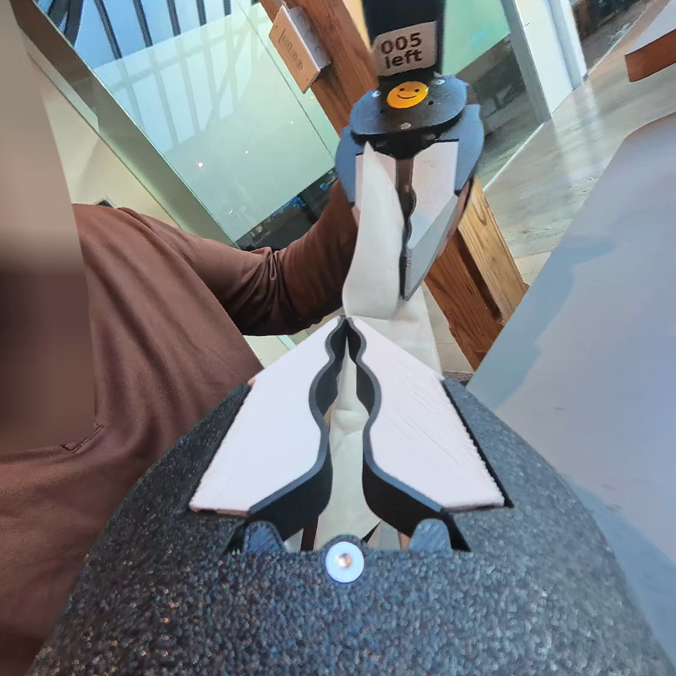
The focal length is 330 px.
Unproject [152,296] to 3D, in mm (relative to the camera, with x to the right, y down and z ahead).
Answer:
(-186, -41, 337)

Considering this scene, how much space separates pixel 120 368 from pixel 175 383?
1.77 inches

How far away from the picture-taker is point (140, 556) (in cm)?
5.5

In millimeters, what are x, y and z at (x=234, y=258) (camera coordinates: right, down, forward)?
(-135, -104, 440)

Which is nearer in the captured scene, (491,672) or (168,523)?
(491,672)

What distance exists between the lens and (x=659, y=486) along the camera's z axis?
13.5cm

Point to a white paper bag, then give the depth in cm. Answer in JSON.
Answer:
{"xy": [373, 288], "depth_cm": 16.3}

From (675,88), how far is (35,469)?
3.597 m

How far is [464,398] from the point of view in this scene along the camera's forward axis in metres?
0.089

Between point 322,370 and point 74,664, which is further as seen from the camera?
point 322,370

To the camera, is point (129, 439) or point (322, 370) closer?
point (322, 370)

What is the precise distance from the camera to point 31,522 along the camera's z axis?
0.710 ft

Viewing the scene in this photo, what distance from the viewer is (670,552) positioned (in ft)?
0.388

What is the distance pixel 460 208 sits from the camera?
7.62 inches

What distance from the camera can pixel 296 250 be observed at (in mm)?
433

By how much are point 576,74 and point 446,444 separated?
5.594m

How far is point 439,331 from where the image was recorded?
1665mm

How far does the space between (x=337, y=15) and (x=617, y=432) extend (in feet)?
2.739
